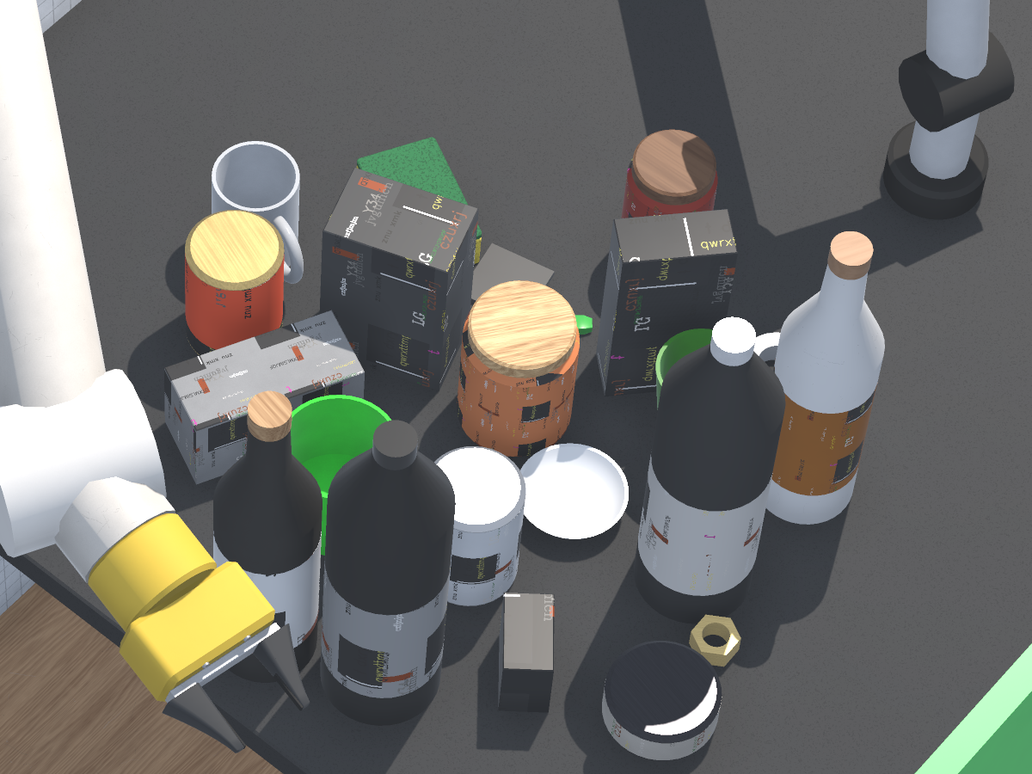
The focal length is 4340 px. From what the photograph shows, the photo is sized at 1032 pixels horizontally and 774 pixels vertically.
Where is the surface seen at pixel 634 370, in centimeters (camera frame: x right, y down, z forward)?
(9.0, -1.3, 328.9)

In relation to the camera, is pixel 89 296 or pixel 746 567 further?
pixel 746 567

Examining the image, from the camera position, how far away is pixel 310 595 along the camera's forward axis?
3089 mm

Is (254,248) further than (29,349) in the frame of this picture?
Yes

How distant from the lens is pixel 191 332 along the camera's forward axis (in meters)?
3.297

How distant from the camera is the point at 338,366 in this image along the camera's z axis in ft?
10.585

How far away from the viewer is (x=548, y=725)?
3150 millimetres

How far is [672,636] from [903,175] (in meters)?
0.448

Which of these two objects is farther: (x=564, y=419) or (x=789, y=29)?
(x=789, y=29)

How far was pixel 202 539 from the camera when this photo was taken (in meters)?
3.222

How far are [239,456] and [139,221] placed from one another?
0.800ft

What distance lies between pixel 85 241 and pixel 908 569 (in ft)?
2.251

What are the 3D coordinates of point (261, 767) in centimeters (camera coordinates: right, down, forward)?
(-23.5, 35.1, 401.0)

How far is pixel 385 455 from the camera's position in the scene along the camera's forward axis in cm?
290.2

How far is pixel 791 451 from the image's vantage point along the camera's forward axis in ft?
10.460

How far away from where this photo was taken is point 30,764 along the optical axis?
3.998 meters

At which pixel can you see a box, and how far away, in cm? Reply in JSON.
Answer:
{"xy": [248, 371], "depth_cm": 321.9}

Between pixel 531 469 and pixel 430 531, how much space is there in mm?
314
